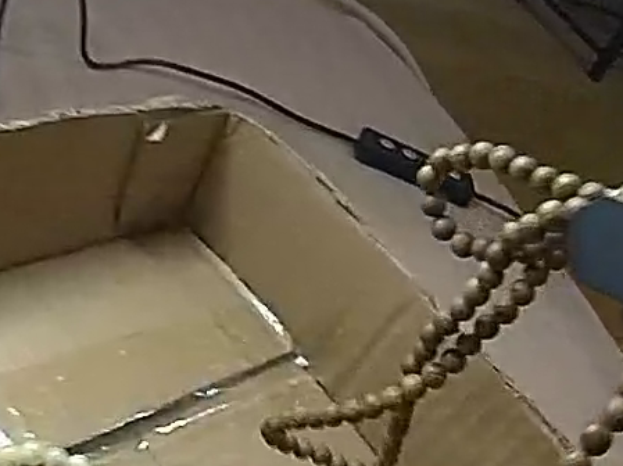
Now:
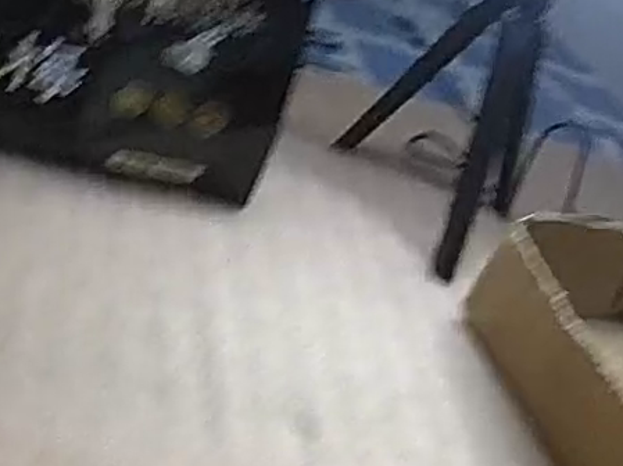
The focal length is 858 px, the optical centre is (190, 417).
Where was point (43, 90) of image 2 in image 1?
out of view
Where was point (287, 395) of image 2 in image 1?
out of view
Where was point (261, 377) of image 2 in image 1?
out of view
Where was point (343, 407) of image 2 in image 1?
out of view
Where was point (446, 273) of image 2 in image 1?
out of view
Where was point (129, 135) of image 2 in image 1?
out of view
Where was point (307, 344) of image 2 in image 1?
out of view
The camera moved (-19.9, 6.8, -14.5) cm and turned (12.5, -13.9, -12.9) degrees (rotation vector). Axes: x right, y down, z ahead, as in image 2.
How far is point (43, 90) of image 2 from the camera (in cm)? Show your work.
Match in image 1: out of view, so can't triangulate
Depth ≈ 41.2 cm
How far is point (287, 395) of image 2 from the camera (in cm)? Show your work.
Match in image 1: out of view, so can't triangulate
Depth ≈ 36.1 cm
